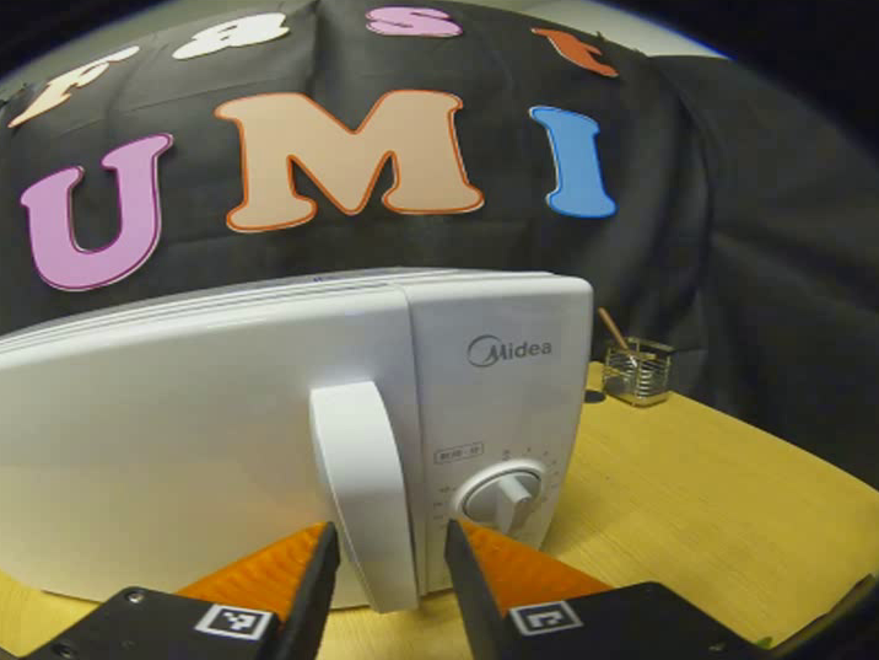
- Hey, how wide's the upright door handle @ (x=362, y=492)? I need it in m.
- 0.024 meters.
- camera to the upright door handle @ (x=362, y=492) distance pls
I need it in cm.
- 11.6 centimeters.
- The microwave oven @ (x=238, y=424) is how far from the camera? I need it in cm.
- 12.8 centimeters.
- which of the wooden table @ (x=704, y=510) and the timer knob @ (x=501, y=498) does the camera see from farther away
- The wooden table.
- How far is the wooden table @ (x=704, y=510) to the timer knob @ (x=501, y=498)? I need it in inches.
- 10.2 inches.
